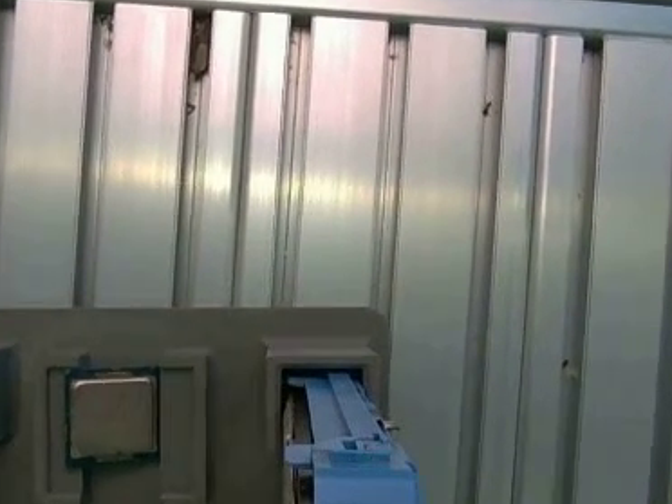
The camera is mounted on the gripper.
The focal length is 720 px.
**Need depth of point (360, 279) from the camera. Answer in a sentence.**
The camera is 290 mm from point (360, 279).

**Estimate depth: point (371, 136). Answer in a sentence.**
I'd estimate 293 mm.

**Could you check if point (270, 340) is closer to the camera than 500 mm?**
yes

